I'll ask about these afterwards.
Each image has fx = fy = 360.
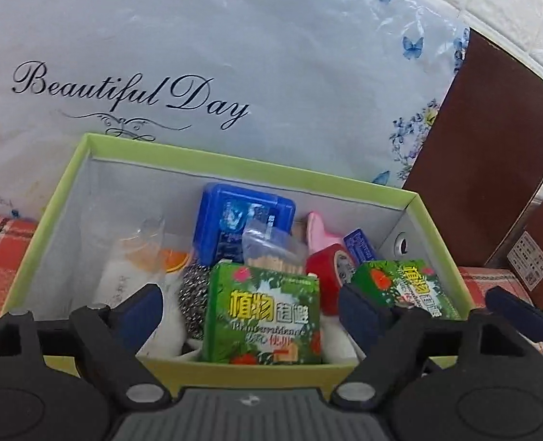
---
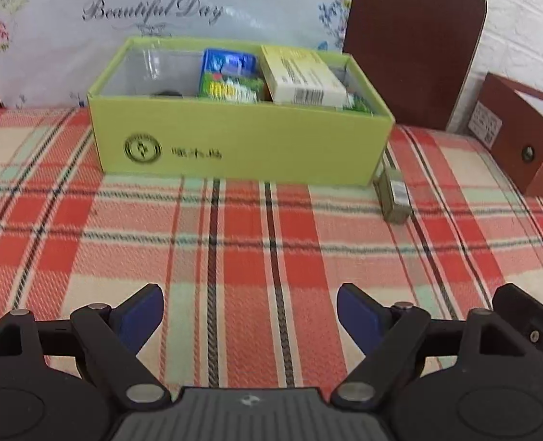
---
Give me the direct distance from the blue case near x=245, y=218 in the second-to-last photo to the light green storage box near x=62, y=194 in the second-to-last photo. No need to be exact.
11 cm
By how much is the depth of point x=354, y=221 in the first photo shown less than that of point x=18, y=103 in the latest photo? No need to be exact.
9 cm
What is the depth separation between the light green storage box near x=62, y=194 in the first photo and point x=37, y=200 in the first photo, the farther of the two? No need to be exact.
7 cm
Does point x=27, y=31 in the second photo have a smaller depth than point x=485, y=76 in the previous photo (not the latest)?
no
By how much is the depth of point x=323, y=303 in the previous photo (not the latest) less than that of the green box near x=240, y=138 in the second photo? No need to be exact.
9 cm
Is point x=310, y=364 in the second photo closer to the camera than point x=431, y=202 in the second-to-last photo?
yes
